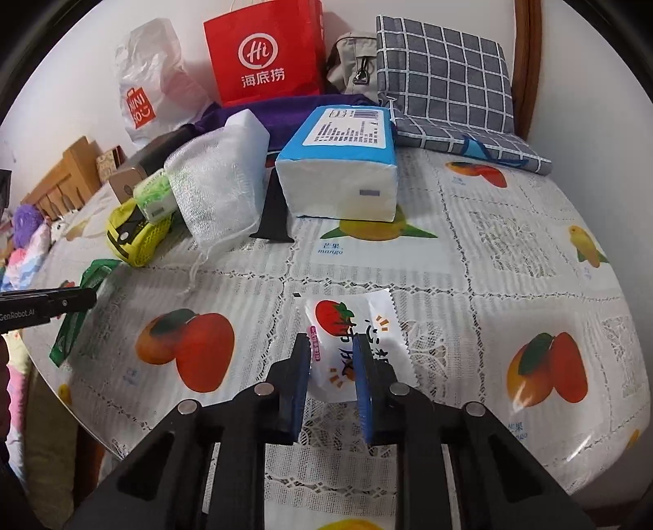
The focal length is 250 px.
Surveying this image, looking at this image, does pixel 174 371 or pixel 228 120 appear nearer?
pixel 174 371

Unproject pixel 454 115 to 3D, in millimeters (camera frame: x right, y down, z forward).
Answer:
(217, -286, 340)

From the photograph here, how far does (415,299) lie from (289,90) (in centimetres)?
48.7

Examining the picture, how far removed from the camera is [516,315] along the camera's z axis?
0.135 meters

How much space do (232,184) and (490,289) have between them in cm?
21.2

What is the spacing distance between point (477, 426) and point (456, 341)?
8.3 centimetres

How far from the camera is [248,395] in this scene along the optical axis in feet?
0.234

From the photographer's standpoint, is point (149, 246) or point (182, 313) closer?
point (182, 313)

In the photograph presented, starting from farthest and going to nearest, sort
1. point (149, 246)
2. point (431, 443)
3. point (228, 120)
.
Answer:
point (228, 120)
point (149, 246)
point (431, 443)

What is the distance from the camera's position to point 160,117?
36.8cm

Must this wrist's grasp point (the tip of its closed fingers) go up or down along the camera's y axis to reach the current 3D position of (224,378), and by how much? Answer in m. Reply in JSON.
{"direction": "down", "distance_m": 0.022}

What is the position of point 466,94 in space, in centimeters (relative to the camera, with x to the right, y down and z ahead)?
(24.2, -32.8, 31.3)

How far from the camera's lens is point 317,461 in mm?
98

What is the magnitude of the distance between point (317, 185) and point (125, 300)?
191 millimetres

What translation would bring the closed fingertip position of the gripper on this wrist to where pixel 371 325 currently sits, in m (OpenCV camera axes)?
(0.022, -0.009, 0.012)

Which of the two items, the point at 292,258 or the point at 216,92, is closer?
the point at 292,258

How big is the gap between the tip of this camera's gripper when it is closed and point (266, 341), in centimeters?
4.1

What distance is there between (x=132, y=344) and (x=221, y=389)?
0.088m

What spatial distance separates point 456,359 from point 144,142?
728mm

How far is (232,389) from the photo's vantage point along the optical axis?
123 mm

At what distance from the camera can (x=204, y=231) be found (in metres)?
0.176

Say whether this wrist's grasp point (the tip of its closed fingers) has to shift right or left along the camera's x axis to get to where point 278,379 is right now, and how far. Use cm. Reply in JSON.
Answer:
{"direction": "left", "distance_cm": 2.0}

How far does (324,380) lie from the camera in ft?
0.377

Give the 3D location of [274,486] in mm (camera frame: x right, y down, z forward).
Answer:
(-28, 102, 89)

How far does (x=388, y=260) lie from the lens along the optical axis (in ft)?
0.562

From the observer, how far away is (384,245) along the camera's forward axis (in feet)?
0.591

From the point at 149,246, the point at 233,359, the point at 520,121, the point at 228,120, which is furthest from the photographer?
the point at 520,121
